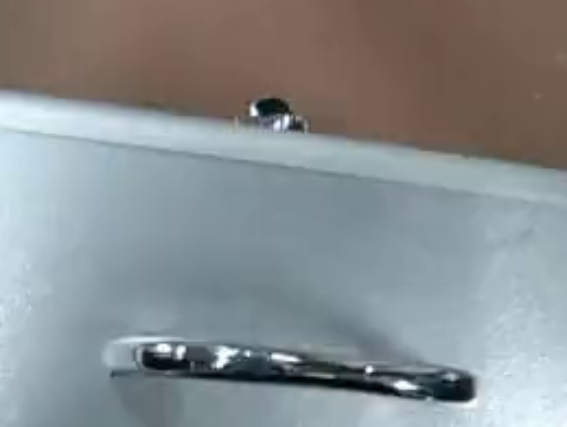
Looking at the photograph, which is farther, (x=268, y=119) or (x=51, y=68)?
(x=51, y=68)

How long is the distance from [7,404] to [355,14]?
0.29 meters

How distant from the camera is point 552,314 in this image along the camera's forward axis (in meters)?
0.28

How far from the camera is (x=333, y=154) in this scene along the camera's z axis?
0.28 metres

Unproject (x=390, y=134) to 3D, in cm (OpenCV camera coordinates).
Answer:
(5.5, -4.0, 45.2)

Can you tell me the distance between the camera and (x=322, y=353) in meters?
0.26

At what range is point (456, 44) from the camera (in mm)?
466

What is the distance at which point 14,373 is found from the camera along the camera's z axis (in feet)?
0.81

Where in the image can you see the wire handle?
(290, 371)

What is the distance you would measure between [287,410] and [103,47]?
234mm

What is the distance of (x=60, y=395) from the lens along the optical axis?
0.25 metres

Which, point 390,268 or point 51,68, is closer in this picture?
point 390,268

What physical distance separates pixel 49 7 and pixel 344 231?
225mm

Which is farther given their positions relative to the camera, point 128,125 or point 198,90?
point 198,90

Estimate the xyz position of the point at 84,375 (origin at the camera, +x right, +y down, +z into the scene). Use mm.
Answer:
(-60, 49, 251)

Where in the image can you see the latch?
[270,117]

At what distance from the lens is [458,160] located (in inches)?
11.31

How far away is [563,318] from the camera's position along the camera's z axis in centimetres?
28.3

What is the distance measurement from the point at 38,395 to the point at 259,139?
0.343ft
